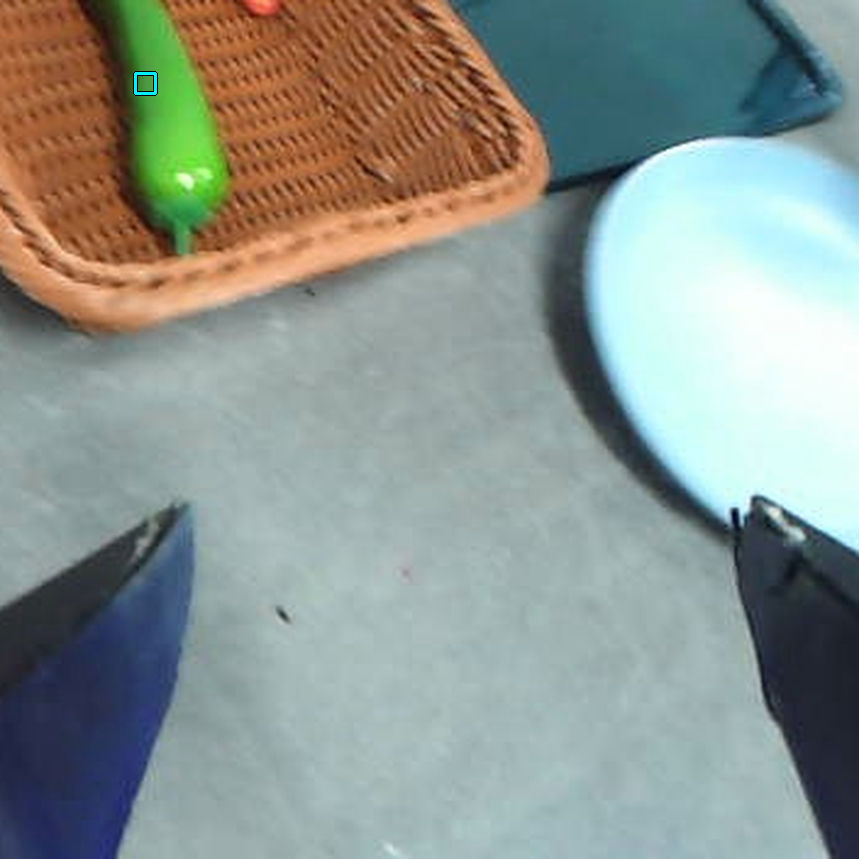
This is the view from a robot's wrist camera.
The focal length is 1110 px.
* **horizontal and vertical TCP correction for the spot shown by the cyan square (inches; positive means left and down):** (4.4, -0.5)
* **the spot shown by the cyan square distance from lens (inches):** 14.9
